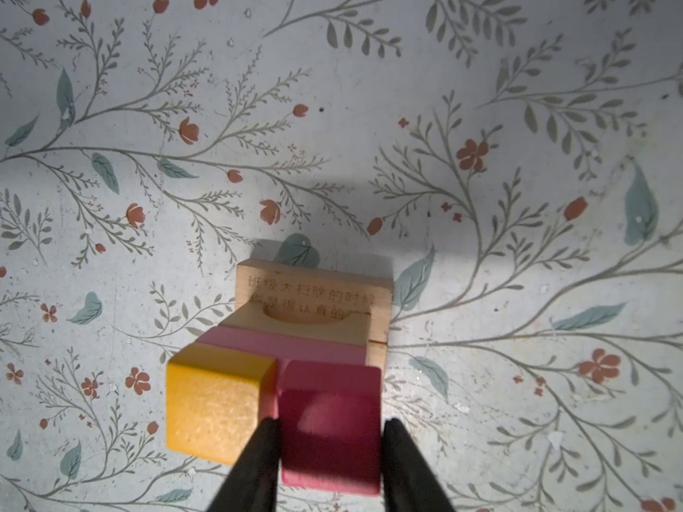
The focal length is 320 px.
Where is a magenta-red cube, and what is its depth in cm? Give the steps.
Location: (328, 395)
Edges: (280, 427), (380, 427)
Size in pixels = 380 − 280 = 100 px
Real size ≈ 2.7 cm
Distance from the camera = focal length × real size / size in pixels = 320 × 2.7 / 100 = 8.6 cm
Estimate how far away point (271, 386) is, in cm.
9.8
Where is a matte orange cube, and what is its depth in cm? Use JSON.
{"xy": [221, 384], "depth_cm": 9.4}
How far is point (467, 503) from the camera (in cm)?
16.7
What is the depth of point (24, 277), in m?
0.19
